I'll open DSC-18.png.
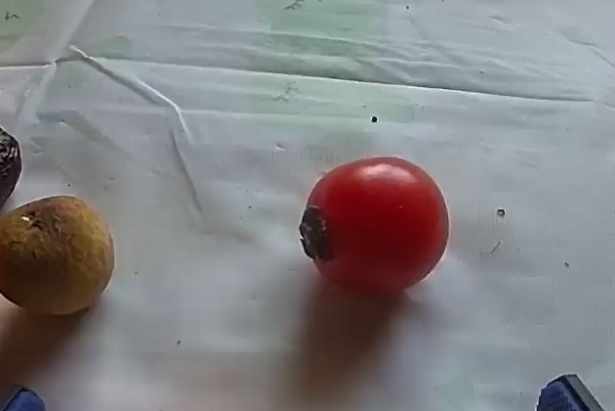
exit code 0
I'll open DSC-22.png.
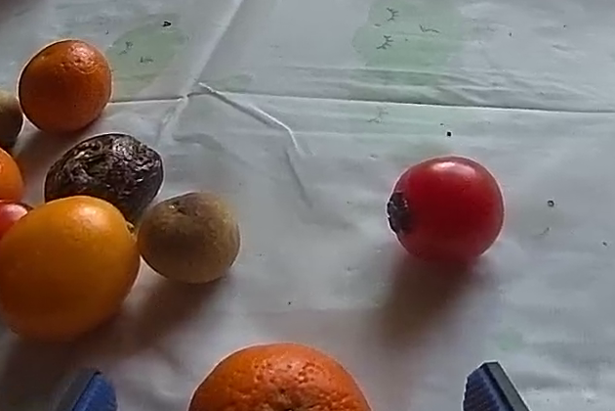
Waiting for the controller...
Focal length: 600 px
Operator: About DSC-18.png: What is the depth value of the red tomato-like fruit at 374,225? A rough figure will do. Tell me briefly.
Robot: Close to 4 inches.
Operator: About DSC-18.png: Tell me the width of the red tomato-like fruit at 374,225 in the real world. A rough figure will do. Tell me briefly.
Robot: 1 inch wide.
